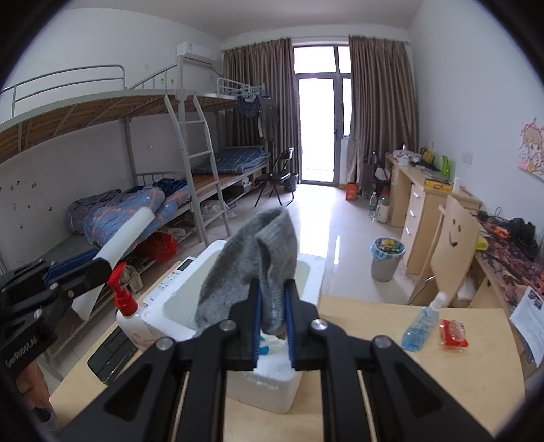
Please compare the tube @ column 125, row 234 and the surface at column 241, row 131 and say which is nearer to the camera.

the tube @ column 125, row 234

